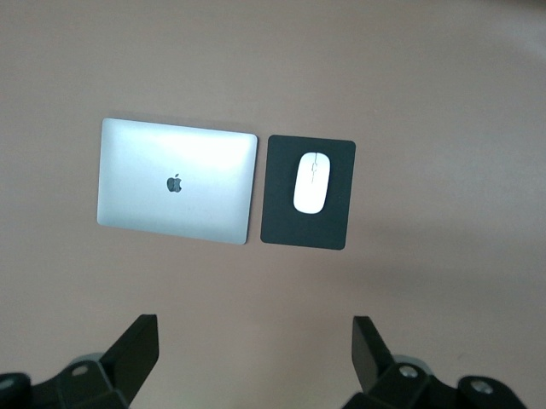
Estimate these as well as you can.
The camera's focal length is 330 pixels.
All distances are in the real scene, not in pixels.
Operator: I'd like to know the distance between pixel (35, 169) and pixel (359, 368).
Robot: Around 74.8 cm
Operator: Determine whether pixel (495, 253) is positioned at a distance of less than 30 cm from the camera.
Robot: No
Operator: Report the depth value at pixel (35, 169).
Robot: Around 65.6 cm
